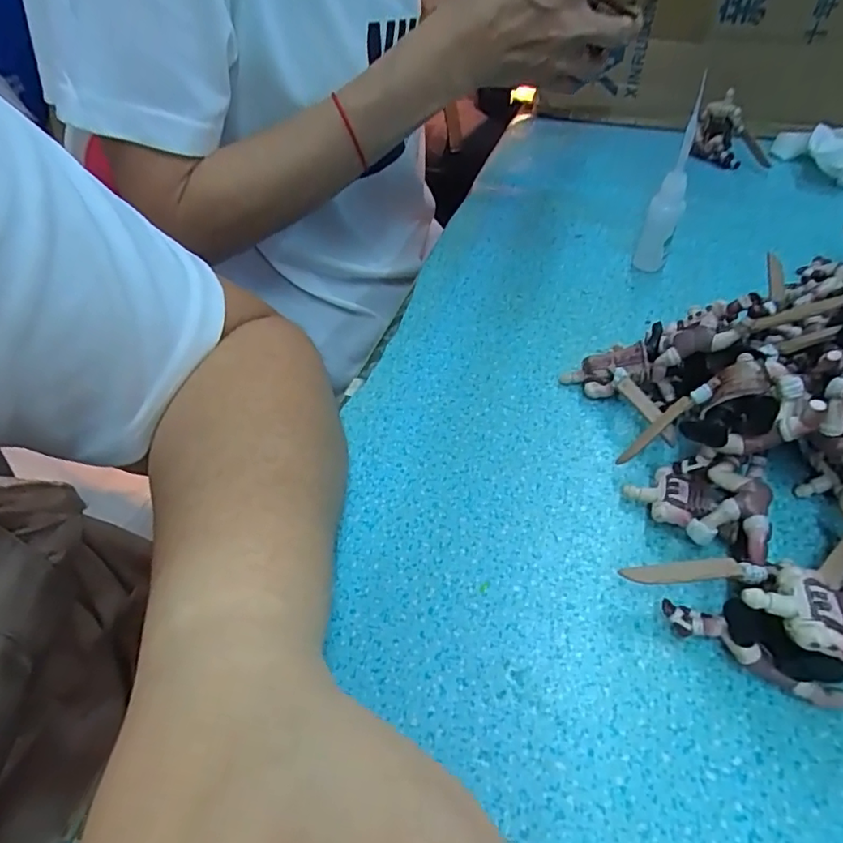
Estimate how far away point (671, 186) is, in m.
0.367
